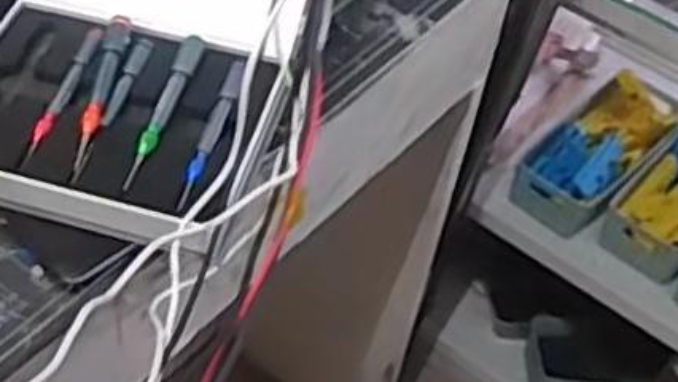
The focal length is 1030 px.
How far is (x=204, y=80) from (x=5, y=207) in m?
0.142

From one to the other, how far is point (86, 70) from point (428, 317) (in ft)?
2.977

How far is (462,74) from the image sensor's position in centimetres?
83.1

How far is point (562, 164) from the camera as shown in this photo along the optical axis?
3.996 feet

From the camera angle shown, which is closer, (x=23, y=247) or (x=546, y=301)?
(x=23, y=247)

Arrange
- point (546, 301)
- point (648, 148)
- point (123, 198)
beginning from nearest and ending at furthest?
point (123, 198) → point (648, 148) → point (546, 301)

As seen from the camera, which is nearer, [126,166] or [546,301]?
[126,166]

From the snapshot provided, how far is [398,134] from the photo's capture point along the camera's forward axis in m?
0.787

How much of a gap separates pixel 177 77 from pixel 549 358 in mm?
900

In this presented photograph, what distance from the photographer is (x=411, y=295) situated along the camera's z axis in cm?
108.3

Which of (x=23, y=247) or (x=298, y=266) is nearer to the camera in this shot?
(x=23, y=247)

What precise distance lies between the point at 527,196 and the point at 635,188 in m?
0.118

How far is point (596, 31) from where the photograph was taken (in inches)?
56.18

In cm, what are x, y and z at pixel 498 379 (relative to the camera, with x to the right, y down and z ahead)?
(20.9, 25.1, 139.9)

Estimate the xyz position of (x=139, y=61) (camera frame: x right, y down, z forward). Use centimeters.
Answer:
(-12.3, -8.0, 62.7)

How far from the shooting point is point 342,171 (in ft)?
2.430

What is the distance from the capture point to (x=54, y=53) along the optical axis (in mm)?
632

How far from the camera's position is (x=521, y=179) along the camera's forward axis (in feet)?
3.988

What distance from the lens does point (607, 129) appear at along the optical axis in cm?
124.7

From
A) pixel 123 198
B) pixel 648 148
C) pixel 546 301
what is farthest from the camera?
pixel 546 301

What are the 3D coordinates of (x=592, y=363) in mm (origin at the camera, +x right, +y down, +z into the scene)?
(321, 222, 1367)

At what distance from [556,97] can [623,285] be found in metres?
0.285

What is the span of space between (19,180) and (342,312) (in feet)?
2.583
